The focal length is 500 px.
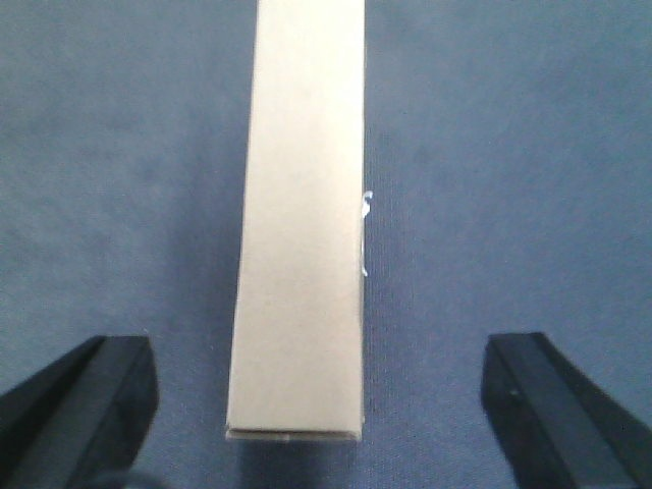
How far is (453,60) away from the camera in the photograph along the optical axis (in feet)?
1.406

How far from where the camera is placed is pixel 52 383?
0.086 metres

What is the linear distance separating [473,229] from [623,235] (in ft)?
0.360

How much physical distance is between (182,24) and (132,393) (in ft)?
1.360

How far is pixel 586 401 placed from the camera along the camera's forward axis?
83 millimetres

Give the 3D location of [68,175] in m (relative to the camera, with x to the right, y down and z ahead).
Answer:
(-0.192, -0.038, 0.403)

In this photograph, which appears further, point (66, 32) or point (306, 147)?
point (66, 32)

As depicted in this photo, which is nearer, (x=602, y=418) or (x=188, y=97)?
(x=602, y=418)

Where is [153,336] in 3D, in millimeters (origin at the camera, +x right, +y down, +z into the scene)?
(-113, 81, 361)

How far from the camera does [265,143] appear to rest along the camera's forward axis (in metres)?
0.232

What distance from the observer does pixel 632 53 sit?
1.399 feet

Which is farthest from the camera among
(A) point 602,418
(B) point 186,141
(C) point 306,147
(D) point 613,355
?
(B) point 186,141

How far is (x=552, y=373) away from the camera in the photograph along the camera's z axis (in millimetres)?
91

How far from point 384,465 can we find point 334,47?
0.258 meters

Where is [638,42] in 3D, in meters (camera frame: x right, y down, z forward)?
(0.277, -0.154, 0.429)

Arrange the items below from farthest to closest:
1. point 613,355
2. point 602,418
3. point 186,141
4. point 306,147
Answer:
point 186,141
point 613,355
point 306,147
point 602,418

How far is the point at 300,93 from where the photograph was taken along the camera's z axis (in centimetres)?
24.0

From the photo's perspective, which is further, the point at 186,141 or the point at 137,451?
the point at 186,141

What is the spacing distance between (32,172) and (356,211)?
305 mm

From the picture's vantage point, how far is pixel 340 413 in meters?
0.193

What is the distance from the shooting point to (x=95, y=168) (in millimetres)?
404

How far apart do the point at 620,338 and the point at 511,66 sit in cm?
22.9
